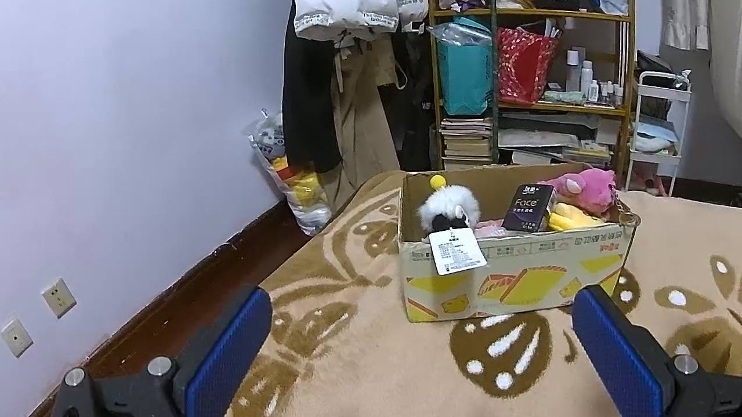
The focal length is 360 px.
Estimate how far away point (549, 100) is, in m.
1.16
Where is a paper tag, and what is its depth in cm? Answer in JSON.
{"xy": [455, 250], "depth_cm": 30.1}
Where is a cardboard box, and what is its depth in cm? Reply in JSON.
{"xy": [532, 271], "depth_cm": 33.4}
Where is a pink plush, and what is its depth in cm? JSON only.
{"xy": [590, 189], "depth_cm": 35.1}
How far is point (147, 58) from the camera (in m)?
0.77
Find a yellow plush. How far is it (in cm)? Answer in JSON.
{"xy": [564, 218], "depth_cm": 35.4}
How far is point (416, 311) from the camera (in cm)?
35.8
